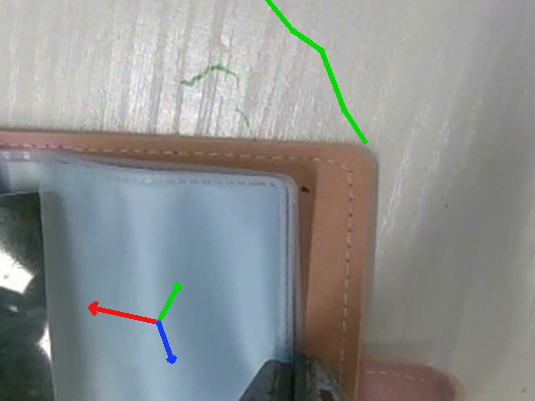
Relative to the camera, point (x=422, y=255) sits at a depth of 14.1 cm.
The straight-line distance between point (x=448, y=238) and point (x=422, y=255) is 0.6 cm.
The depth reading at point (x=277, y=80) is 14.0 cm.
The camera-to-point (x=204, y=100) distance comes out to 14.4 cm.
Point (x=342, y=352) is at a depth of 14.6 cm.
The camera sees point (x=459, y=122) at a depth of 13.5 cm.
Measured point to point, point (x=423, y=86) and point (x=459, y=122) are 0.9 cm apart.
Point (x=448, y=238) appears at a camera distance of 13.9 cm.
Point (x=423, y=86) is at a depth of 13.5 cm.
